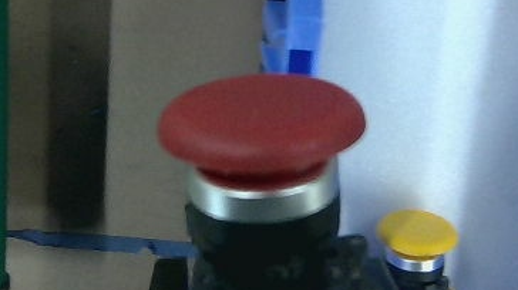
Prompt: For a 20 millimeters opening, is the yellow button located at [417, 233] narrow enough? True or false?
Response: false

